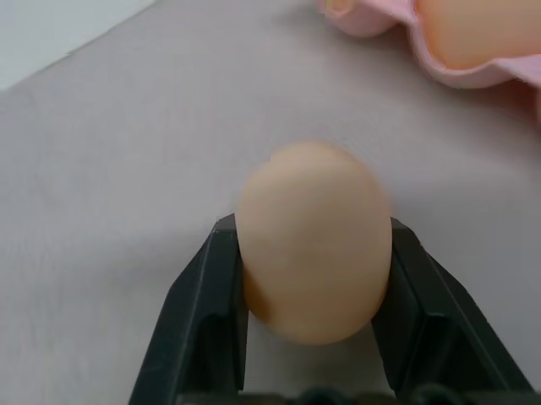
**Question:** What's nearer the camera in this picture, the spot at pixel x=352, y=95 or the egg at x=315, y=241?
**Answer:** The egg at x=315, y=241

**Question:** Work out how far the spot at pixel x=390, y=155 is from the camera's viewpoint.
**Answer:** 0.114m

**Question:** Looking at this photo, is the spot at pixel x=53, y=376 farther from the camera than the spot at pixel x=335, y=317? Reply YES or NO.
**Answer:** YES

**Question:** the depth at the spot at pixel x=306, y=265?
**Answer:** 0.066m

**Question:** Depth of the spot at pixel x=307, y=188 from the viewer?
**Answer:** 0.067m

**Question:** what depth is the spot at pixel x=352, y=278 at
**Answer:** 0.067m

